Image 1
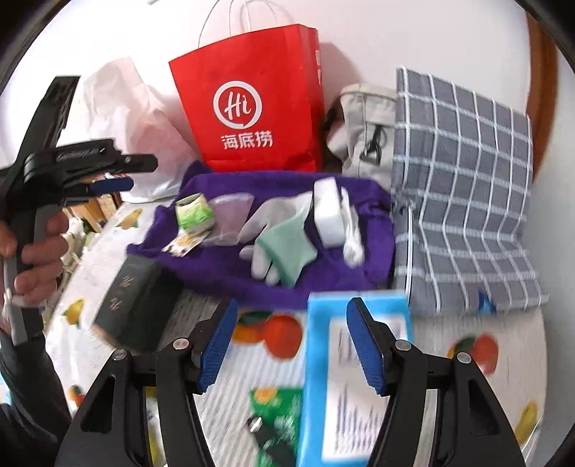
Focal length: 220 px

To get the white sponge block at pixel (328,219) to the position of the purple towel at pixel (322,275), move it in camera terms 6 millimetres left, 63 millimetres down and 3 millimetres forward.
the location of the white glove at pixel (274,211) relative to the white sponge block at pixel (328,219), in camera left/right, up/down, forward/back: 62 millimetres left, 11 millimetres up and 13 millimetres forward
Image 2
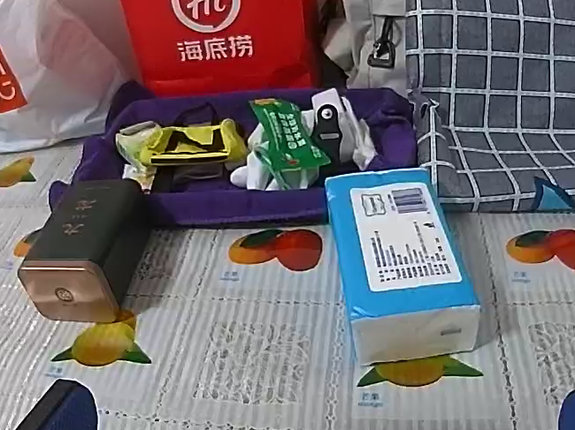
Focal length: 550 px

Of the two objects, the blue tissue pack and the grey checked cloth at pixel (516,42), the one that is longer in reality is the grey checked cloth.
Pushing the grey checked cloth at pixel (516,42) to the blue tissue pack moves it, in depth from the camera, closer
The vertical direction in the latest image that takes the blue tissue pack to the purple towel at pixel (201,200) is up.
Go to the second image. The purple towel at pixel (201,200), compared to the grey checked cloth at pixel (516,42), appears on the left side in the image.
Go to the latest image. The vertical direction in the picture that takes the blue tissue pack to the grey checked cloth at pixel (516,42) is up.
